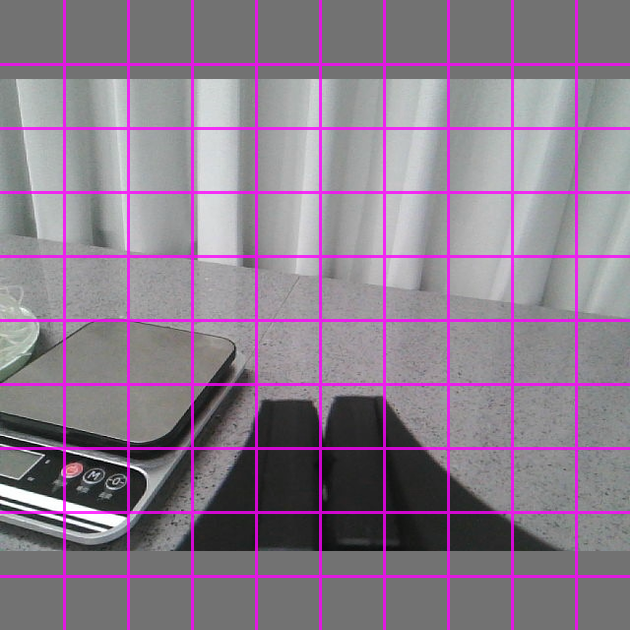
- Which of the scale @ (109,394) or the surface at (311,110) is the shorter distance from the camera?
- Should be the scale @ (109,394).
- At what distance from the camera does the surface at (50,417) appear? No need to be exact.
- The surface at (50,417) sits about 312 millimeters away.
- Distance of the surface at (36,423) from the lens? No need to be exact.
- About 309 millimeters.
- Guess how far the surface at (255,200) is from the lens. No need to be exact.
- 682 millimeters or so.
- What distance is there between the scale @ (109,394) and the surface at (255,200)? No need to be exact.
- 405 millimeters or so.
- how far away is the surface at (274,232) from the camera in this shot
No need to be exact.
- Looks like 699 millimeters.
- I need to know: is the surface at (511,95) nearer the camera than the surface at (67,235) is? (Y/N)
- Y
